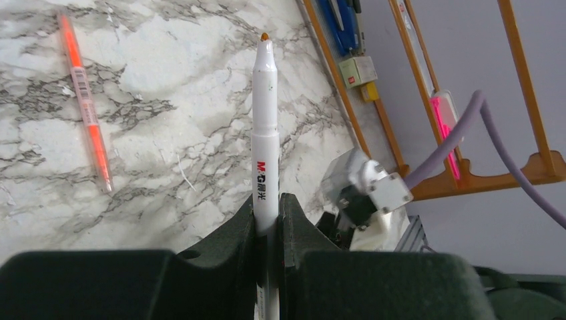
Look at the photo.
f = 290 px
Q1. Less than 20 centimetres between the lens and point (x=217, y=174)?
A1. No

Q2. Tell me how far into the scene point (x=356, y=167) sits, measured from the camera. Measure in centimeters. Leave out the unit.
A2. 18.1

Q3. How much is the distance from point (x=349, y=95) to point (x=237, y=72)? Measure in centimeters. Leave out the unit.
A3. 31.1

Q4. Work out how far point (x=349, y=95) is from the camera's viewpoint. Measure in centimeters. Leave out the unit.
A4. 61.5

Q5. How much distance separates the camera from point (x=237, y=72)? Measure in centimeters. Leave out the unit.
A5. 37.7

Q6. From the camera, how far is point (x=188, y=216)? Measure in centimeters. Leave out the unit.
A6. 28.1

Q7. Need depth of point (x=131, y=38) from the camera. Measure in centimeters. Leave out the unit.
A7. 27.5

